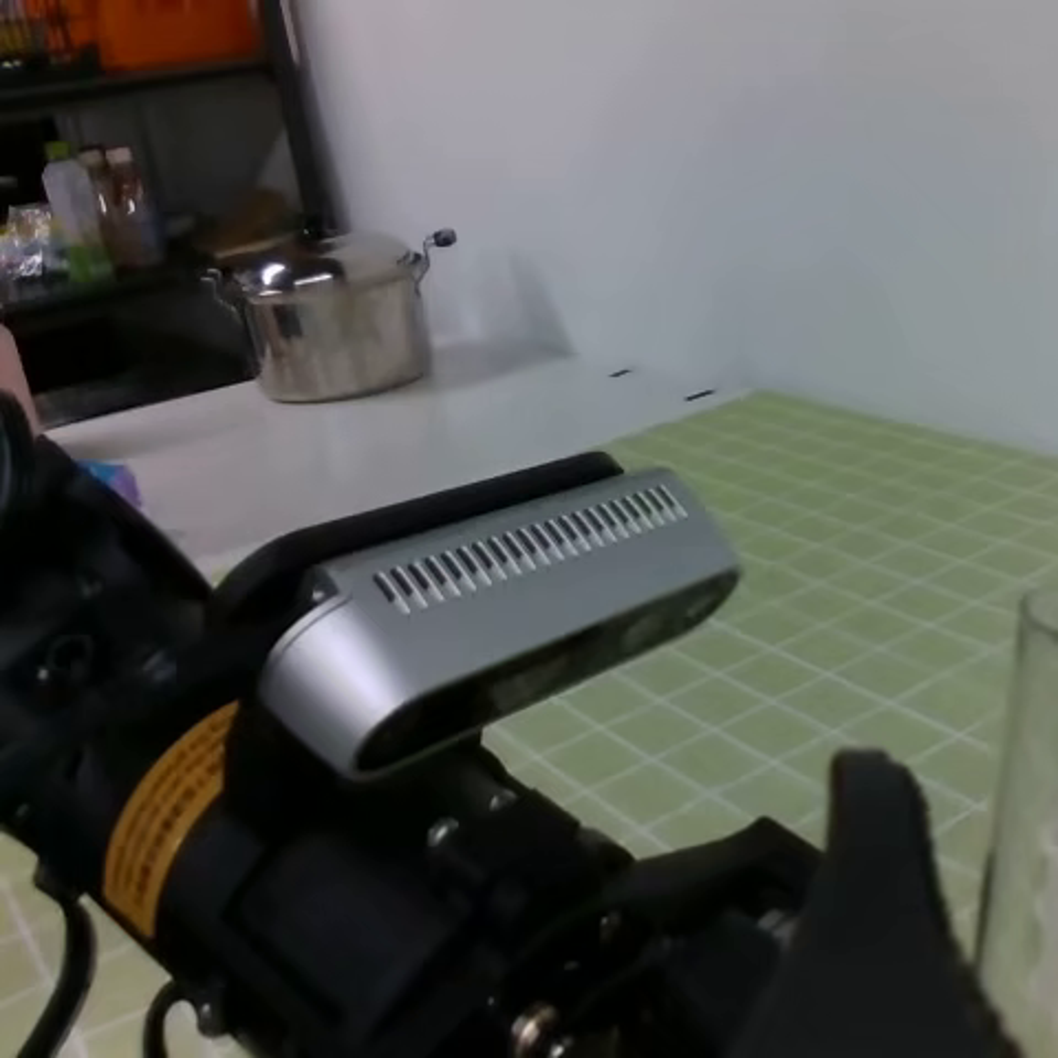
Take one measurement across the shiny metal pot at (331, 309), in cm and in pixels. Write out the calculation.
Actual span ≈ 19.0 cm
Edge pixels: (330, 238), (343, 398)
Span in pixels = √((343 - 330)² + (398 - 238)²) = 161 px
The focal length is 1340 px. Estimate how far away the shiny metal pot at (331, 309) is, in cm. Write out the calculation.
Depth = focal length · actual span / span in pixels = 1340 · 19.0 / 161 = 158.1 cm
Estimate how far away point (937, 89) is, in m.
0.977
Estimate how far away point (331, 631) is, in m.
0.217
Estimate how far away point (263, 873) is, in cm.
24.3
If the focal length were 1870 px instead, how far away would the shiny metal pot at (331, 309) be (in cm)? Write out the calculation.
Depth = focal length · actual span / span in pixels = 1870 · 19.0 / 161 = 220.7 cm
